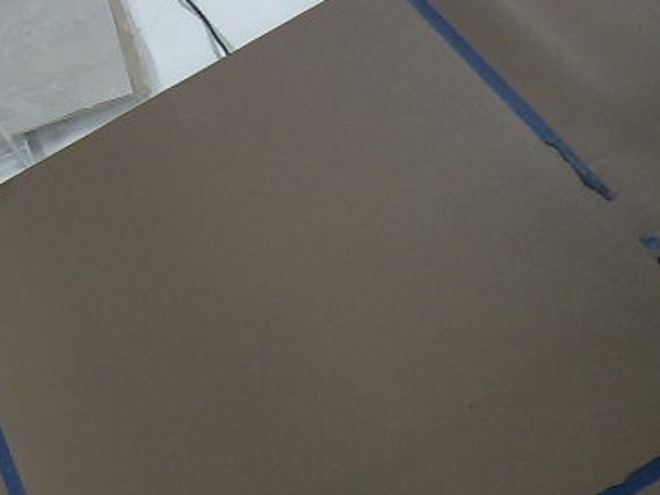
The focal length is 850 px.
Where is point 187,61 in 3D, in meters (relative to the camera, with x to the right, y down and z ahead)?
(-0.130, -0.170, 0.782)

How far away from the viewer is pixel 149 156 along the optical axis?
609mm

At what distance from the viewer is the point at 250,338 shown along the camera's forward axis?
0.532m

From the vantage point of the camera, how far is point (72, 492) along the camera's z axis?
496 mm

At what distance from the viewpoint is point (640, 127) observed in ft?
1.881

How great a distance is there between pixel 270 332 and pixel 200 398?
0.197ft

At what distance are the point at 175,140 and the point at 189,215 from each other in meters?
0.066

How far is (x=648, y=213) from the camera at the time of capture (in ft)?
1.782

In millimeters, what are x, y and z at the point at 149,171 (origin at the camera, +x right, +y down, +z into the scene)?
(-129, -55, 603)

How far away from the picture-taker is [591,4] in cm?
62.7

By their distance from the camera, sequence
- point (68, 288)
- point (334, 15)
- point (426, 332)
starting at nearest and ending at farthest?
point (426, 332) → point (68, 288) → point (334, 15)

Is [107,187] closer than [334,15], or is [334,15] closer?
[107,187]

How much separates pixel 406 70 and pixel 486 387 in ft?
0.786

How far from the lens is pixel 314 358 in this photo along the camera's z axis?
0.521 meters

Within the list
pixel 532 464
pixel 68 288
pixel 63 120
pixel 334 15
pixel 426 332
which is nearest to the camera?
pixel 532 464

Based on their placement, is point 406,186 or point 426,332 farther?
point 406,186

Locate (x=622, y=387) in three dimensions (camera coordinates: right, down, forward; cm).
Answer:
(16.2, 7.9, 49.3)

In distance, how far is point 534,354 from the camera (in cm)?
50.8

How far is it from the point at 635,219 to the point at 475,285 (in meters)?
0.104

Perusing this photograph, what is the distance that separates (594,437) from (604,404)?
0.066 feet

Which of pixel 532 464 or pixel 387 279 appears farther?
pixel 387 279

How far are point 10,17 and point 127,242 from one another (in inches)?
14.98

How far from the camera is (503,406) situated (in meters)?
0.495
